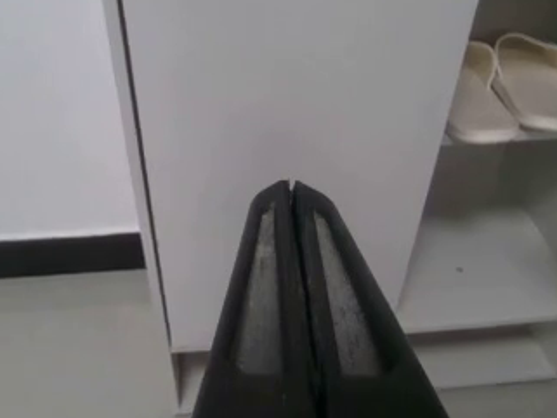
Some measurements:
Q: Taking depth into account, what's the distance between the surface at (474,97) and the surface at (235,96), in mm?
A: Approximately 240 millimetres.
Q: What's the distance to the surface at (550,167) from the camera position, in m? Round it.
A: Around 0.58 metres.
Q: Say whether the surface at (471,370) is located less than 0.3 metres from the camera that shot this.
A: No.
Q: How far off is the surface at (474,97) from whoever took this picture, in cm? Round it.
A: Estimated at 48 centimetres.
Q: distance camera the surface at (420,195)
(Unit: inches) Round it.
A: That's 16 inches.
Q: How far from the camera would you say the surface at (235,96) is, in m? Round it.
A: About 0.32 metres.
